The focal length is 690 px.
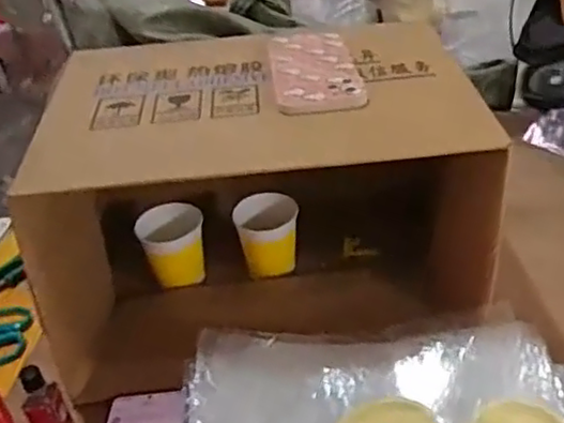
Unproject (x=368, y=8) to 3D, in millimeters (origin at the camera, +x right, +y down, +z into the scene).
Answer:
(165, -389, 1308)

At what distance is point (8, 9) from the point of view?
2.660 m

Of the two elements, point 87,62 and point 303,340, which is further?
point 87,62

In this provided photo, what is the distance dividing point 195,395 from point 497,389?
0.867ft

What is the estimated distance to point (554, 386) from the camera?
23.90 inches

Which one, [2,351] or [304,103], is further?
[2,351]

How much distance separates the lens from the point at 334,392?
0.612m

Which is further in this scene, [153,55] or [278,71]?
[153,55]

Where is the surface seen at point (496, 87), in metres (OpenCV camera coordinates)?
(0.375, -0.218, 1.187)

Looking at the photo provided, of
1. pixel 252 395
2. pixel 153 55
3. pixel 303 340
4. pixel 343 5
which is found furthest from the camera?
pixel 343 5

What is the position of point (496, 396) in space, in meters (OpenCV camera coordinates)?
(0.190, 0.165, 0.607)

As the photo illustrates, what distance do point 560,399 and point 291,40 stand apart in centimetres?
44.8

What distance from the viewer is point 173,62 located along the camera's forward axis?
735 mm

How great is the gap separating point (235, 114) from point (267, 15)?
0.313m

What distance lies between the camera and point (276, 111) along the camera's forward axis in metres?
0.634

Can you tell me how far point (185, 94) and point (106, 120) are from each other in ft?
0.265

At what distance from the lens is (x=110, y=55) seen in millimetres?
782

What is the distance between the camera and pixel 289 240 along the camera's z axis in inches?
31.26

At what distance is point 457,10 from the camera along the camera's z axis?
2.566m

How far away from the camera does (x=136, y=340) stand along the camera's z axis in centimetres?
77.9

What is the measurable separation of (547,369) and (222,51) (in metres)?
0.457

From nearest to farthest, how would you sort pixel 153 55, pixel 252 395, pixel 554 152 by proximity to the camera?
pixel 252 395, pixel 153 55, pixel 554 152

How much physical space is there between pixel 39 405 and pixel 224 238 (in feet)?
1.046
